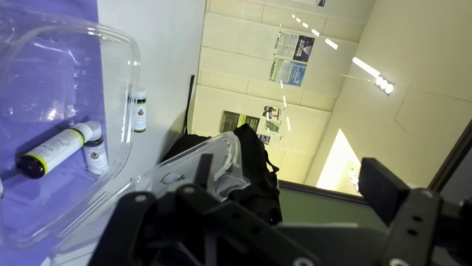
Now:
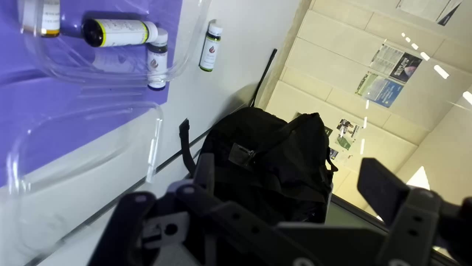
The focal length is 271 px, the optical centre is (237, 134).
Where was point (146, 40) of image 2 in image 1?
[83, 143]
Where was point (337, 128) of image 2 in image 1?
[263, 115]
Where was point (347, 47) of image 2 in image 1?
[250, 41]
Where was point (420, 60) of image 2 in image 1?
[313, 39]
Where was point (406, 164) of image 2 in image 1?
[327, 130]
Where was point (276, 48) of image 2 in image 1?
[193, 74]
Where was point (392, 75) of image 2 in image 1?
[295, 57]
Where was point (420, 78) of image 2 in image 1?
[317, 54]
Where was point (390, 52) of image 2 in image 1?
[287, 37]
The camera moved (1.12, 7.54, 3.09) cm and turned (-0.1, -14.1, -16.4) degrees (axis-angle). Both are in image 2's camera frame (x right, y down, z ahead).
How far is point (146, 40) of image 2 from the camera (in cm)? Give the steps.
Match in image 1: (83, 143)
Lens distortion: small
With the camera's turn undone = (83, 143) rotated by (0.1, 14.1, 16.4) degrees = (164, 111)
Shift in y = 111 - 40 = 71 px
Pixels from centre = 111 - 134 = -23 px
Depth = (focal length * move down - pixels from centre * move ahead) / shift = (271 * 7.54 - (-23) * 3.09) / 71 = (2043.34 - (-71.07)) / 71 = 2114.41 / 71 = 29.8 cm
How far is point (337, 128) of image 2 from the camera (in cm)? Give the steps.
Match in image 1: (263, 115)
Lens distortion: small
With the camera's turn undone = (263, 115) rotated by (0.1, 14.1, 16.4) degrees = (337, 132)
Shift in y = 132 - 128 = 4 px, too small to triangulate
Depth: about 466.5 cm
